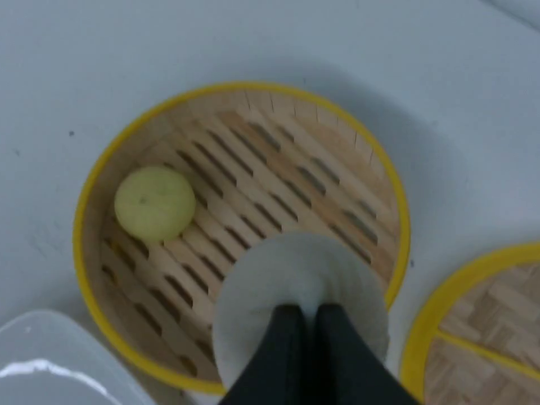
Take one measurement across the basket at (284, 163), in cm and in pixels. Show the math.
True span ≈ 22.0 cm
Edges: (86, 303), (382, 149)
Span in pixels = √((382 - 86)² + (303 - 149)²) = 334 px
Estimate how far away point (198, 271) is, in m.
0.366
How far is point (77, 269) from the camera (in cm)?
33.7
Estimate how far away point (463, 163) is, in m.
0.412
